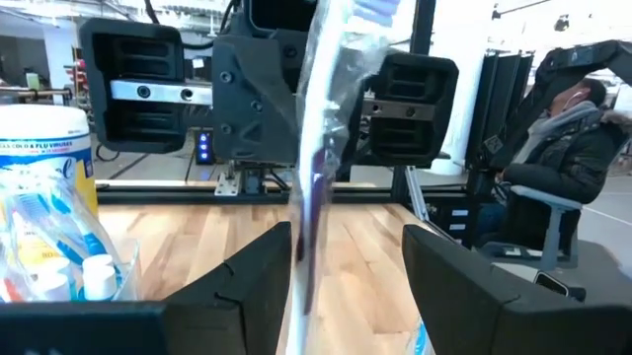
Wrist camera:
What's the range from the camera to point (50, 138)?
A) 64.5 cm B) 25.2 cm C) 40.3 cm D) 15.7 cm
B
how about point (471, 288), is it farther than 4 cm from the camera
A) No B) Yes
B
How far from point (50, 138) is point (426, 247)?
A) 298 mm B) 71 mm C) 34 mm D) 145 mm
A
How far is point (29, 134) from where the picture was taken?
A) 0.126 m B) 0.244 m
B
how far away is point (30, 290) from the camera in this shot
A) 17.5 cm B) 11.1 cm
A
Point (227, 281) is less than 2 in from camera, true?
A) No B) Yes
A
